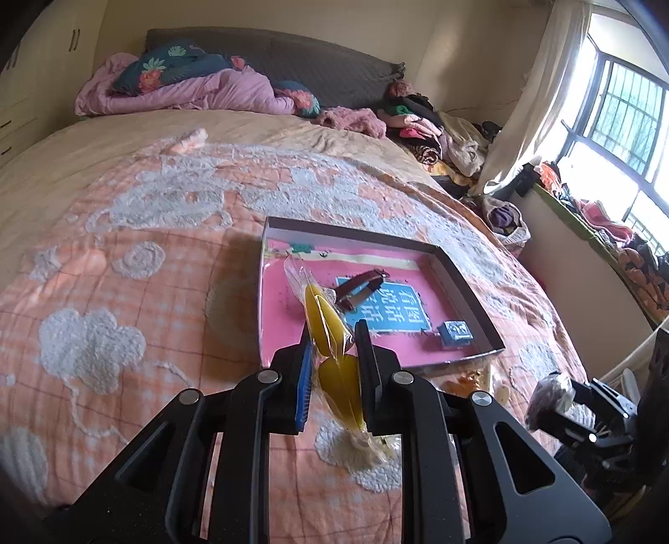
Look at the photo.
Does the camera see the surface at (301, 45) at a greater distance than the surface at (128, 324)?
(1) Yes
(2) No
(1) Yes
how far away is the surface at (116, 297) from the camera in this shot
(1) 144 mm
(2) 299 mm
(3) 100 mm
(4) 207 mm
(4) 207 mm
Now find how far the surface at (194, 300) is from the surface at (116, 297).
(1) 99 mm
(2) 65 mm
(1) 99 mm
